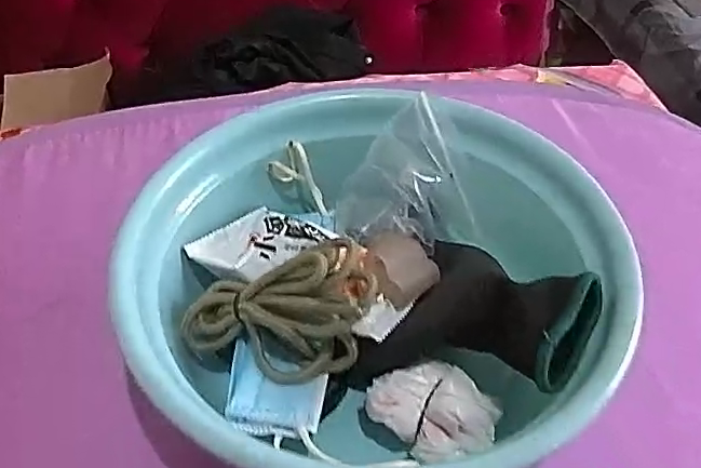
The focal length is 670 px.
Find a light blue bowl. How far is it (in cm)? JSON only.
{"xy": [607, 264], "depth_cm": 31.8}
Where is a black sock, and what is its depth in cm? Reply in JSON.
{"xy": [499, 312], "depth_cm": 29.9}
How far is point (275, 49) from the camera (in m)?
1.025
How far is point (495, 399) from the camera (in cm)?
33.5
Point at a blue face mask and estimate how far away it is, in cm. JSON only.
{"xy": [272, 399], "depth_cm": 32.7}
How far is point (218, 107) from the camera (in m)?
0.574
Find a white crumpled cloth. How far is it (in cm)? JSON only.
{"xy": [434, 410], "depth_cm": 32.4}
